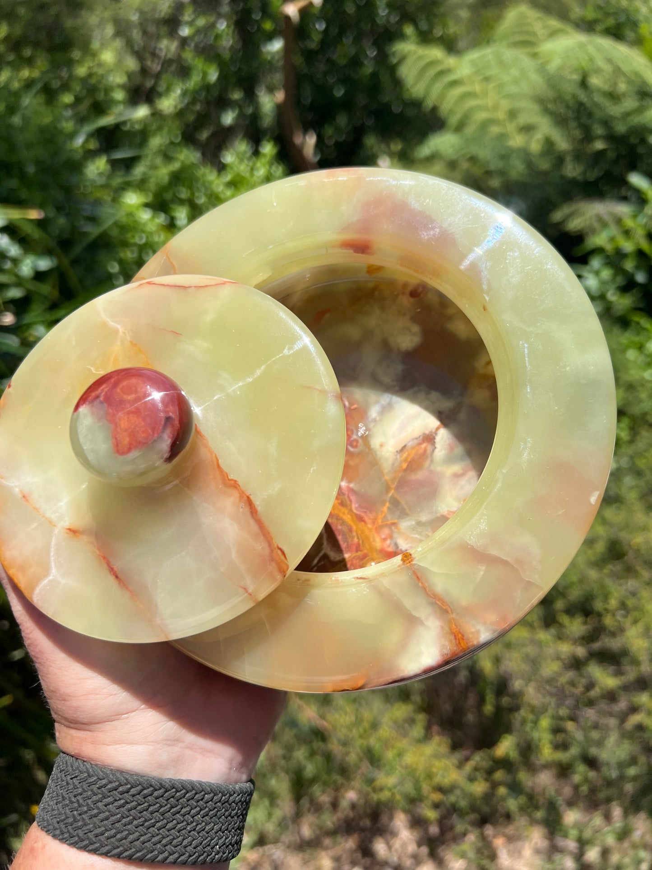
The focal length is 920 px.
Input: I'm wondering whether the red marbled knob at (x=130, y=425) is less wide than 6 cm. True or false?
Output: True
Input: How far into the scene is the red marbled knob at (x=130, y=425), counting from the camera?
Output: Roughly 26.6 cm
